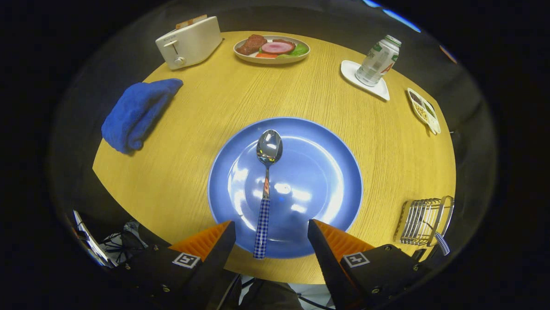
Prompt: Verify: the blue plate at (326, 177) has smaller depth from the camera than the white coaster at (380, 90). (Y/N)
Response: Y.

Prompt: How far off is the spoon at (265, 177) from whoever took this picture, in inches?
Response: 7.8 in.

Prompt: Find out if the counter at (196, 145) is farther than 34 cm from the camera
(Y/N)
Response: N.

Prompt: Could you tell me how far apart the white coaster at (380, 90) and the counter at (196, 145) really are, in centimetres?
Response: 43.4 cm.

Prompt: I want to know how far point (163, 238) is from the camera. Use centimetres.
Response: 16.4 cm.

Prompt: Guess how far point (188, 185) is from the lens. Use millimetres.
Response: 201 mm.

